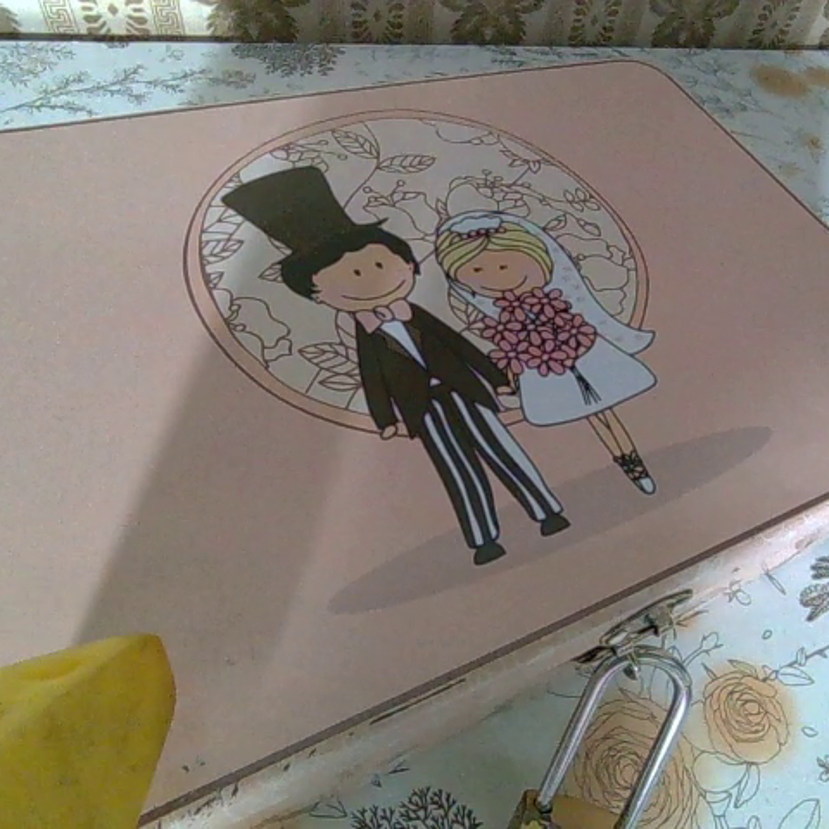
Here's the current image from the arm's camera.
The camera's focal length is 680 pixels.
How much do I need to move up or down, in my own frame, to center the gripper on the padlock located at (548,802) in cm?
down by 7.9

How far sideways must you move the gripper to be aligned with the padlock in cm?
right by 1.2

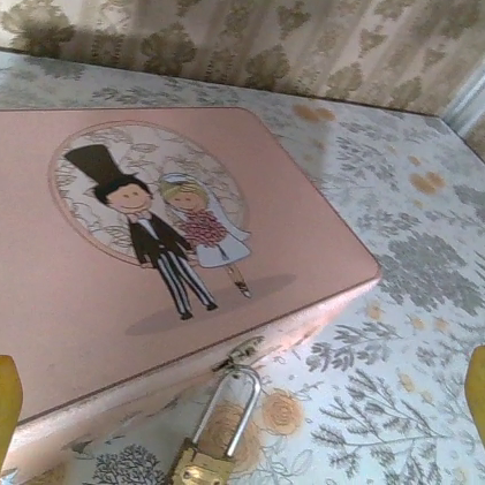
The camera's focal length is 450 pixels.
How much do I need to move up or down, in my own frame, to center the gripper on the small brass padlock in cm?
down by 14.7

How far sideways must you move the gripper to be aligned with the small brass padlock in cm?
left by 2.2

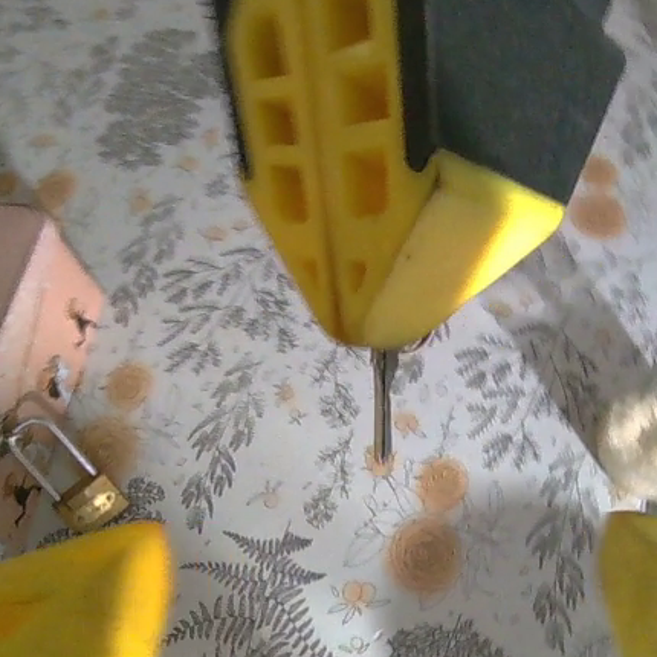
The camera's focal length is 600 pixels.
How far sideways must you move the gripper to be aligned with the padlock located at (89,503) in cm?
left by 15.4

